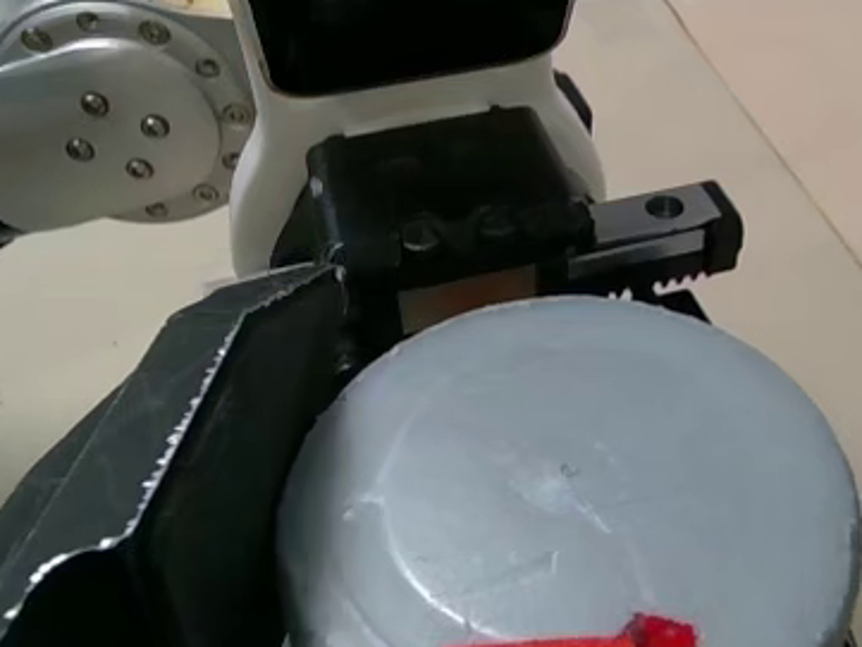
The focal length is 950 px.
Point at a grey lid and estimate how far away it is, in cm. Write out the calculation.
Pixel: (557, 466)
Edge pixels: (303, 451), (856, 584)
Size in pixels = √((856 − 303)² + (584 − 451)²) = 569 px
True size ≈ 4.6 cm
Distance from the camera = focal length × true size / size in pixels = 950 × 4.6 / 569 = 7.7 cm
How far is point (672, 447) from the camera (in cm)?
8.3
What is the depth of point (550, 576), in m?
0.073
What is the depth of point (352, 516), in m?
0.076
